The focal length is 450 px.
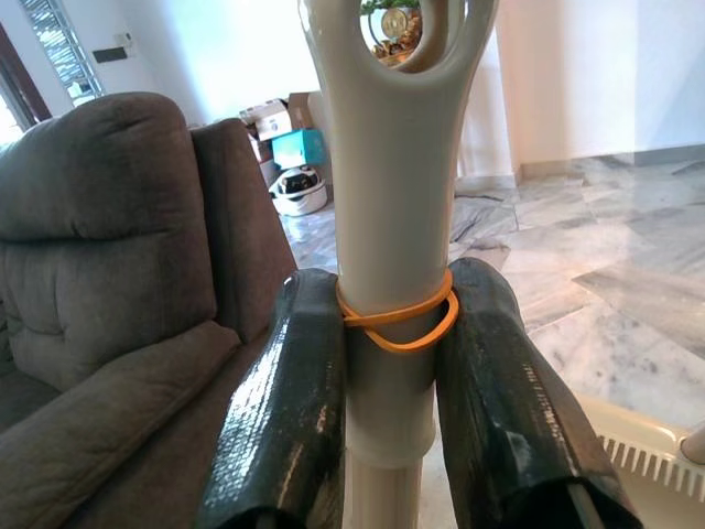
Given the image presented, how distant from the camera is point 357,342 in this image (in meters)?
0.080

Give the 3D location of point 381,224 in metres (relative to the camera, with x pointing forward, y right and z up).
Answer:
(0.069, 0.004, 0.006)

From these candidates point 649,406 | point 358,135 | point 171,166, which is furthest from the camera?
point 649,406

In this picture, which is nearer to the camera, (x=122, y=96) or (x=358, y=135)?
(x=358, y=135)

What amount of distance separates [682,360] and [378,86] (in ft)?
4.357

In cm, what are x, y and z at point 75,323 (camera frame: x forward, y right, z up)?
(82.5, -51.3, -11.2)

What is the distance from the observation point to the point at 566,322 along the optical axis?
133.0cm

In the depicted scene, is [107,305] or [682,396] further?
[682,396]

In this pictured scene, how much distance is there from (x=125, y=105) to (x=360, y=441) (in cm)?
81.1

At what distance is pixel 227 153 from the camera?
2.640 ft

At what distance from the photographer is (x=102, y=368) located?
77.3cm

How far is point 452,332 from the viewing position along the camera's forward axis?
0.251 ft

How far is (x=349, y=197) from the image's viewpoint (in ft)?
0.230

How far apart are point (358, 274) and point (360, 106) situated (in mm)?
27

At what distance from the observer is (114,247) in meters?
0.771

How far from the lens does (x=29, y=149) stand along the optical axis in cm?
81.0

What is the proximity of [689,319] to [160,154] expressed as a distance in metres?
1.346

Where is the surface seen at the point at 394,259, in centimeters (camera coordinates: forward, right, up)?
(7.1, 0.6, 0.0)

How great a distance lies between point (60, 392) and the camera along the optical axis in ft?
3.001

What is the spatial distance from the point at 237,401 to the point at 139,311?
0.790 meters

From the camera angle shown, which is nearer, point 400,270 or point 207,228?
point 400,270

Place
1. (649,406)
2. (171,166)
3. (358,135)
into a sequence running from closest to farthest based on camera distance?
(358,135) < (171,166) < (649,406)

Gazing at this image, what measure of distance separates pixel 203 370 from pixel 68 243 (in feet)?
1.169
